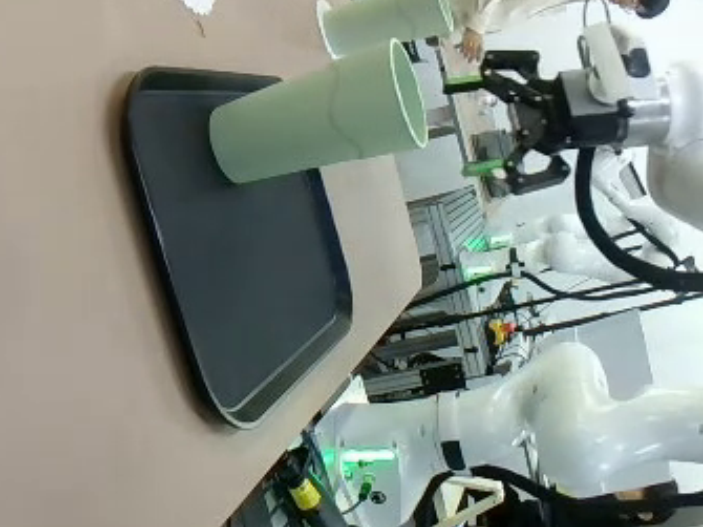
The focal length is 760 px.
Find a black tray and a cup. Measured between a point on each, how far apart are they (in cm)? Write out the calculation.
Black tray: at (252, 265), depth ≈ 61.8 cm
Cup: at (359, 108), depth ≈ 51.8 cm
Offset across the image ≈ 13.4 cm
Depth offset = 61.8 - 51.8 = 10.0 cm
Distance = sqrt(offset across the image^2 + depth offset^2) = sqrt(13.4^2 + 10.0^2) = 16.7 cm
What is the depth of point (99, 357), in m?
0.40
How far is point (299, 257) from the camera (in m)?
0.73
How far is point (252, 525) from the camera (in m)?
0.80
